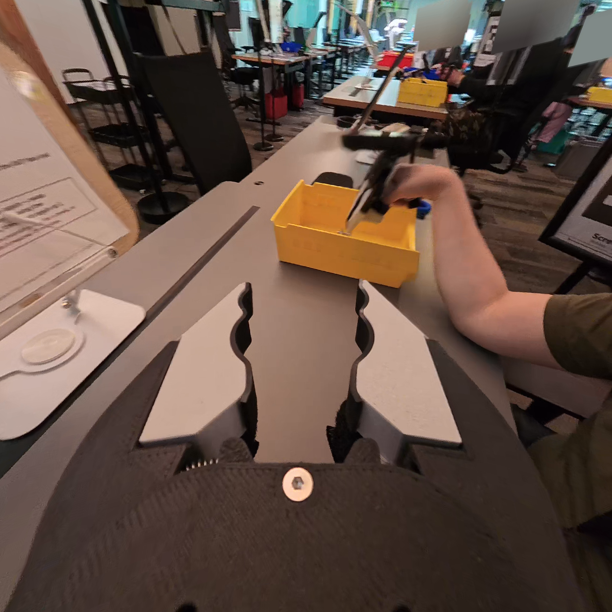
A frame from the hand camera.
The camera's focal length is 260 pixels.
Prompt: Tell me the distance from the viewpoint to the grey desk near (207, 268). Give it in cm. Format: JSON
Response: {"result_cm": 53.6}

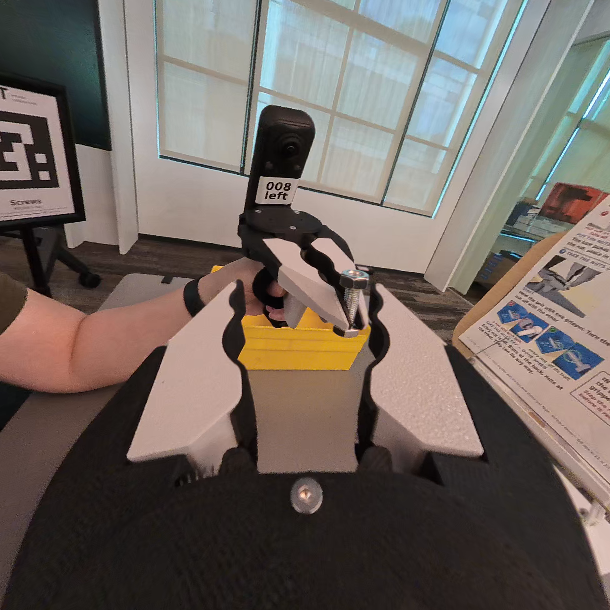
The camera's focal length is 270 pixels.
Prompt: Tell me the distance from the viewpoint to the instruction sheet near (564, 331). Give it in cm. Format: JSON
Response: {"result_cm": 32.9}

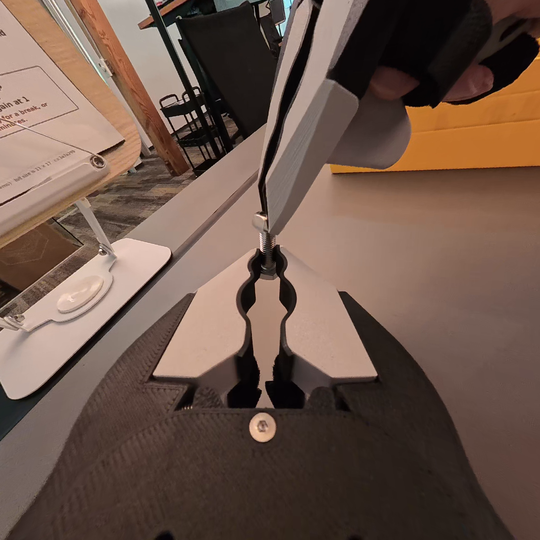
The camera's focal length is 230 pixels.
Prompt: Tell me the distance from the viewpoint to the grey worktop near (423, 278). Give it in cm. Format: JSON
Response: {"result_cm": 19.7}

